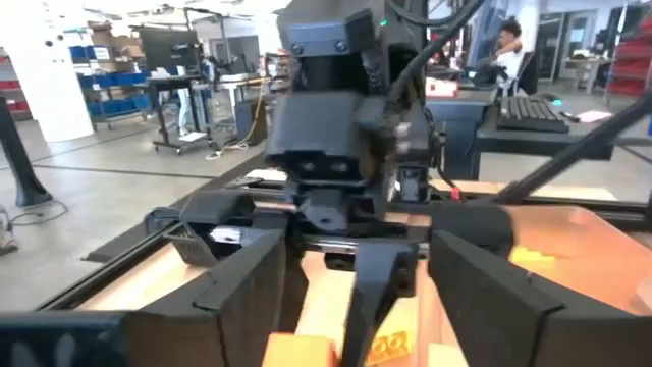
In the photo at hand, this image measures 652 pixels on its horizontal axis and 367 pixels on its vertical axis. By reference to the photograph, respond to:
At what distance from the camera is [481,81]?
1118 millimetres

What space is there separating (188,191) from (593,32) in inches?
212.30

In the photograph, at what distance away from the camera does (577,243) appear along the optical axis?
1.374ft

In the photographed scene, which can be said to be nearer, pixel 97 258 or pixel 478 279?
pixel 478 279

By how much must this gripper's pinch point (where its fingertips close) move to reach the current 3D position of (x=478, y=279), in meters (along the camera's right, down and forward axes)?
(0.025, 0.003, -0.032)

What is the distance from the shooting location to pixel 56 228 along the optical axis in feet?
8.019

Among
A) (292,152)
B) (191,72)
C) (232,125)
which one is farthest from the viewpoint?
(232,125)

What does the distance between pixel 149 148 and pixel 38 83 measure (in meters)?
1.680

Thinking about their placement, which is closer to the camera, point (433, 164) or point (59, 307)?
point (59, 307)

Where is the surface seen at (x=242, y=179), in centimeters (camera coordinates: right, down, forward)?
(-19.0, -1.4, 73.2)

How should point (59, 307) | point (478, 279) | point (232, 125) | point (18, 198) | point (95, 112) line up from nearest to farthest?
point (478, 279) → point (59, 307) → point (18, 198) → point (232, 125) → point (95, 112)

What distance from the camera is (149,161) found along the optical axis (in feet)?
12.837

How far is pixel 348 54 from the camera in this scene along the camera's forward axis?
17.6 centimetres

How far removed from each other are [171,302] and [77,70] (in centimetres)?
611.5

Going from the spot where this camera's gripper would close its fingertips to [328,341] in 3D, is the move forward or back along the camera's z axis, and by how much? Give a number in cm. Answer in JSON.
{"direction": "forward", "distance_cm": 2.1}

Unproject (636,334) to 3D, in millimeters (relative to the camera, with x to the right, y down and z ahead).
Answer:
(40, 19, 42)

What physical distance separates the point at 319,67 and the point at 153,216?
1.619 ft

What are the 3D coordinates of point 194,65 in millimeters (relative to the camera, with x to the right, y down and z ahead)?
(-1716, -1534, 4173)

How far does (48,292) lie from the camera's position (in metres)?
1.766

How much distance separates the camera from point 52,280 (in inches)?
73.23

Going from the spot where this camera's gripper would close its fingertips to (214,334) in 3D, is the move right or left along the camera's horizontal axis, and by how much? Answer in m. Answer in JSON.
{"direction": "left", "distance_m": 0.029}

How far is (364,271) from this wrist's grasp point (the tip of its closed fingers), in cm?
5.8

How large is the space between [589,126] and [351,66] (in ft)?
2.986

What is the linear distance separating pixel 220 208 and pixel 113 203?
3194 millimetres

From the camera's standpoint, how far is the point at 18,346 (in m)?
0.035

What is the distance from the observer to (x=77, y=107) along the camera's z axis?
4.727 meters

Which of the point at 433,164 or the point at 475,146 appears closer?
the point at 433,164
